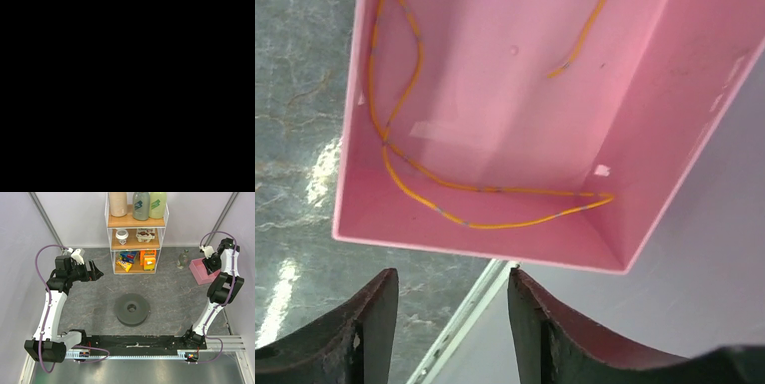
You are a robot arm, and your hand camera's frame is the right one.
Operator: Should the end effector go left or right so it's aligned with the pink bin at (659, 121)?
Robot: right
